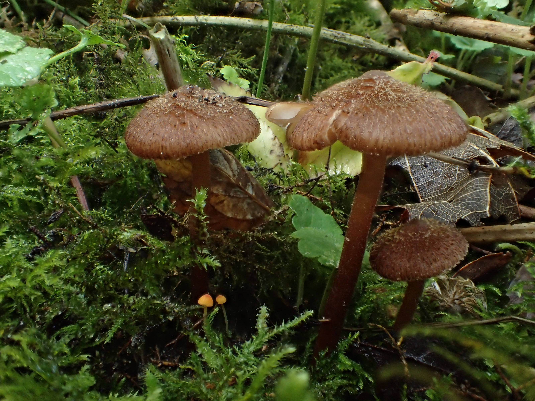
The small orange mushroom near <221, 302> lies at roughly 10 centimetres from the camera.
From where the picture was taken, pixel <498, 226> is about 12 centimetres away.
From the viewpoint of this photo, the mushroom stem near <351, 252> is 10 centimetres away.
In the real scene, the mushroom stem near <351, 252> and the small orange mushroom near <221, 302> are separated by 3 centimetres, point to point.
